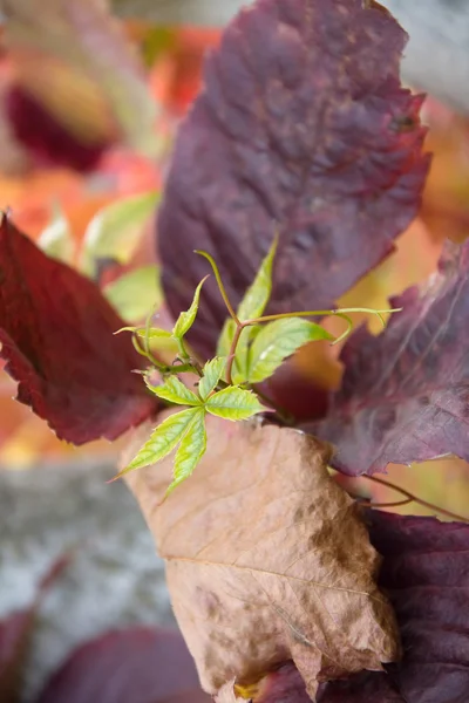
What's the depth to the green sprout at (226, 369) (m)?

0.293 m

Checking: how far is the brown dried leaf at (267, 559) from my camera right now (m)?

0.277 m

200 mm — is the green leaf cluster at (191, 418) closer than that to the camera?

no

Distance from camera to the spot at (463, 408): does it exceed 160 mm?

yes

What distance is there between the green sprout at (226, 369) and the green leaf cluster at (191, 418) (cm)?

2.3 cm

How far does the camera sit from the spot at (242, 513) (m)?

0.290 m

